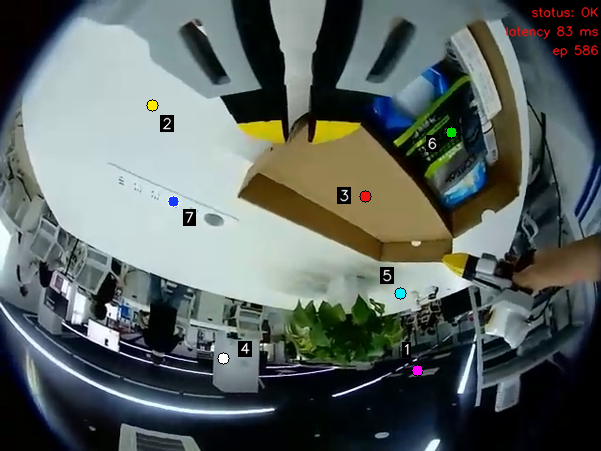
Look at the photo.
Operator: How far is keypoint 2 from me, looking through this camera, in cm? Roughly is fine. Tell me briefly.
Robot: It's roughly 16 centimetres from the lens.
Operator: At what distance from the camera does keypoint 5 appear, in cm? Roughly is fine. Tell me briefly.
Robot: Roughly 89 centimetres from the viewpoint.
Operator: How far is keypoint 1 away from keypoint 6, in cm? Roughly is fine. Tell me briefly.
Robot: It's about 708 centimetres.
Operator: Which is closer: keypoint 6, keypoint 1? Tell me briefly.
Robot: Keypoint 6.
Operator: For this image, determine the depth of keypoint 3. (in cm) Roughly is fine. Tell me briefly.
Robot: Estimated at 23 centimetres.
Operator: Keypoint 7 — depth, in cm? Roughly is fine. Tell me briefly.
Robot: 31 centimetres.
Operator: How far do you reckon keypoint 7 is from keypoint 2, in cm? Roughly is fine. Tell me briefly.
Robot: About 19 centimetres, straight-line.
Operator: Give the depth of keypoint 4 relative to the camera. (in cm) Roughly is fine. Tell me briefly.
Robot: About 410 centimetres from the camera.
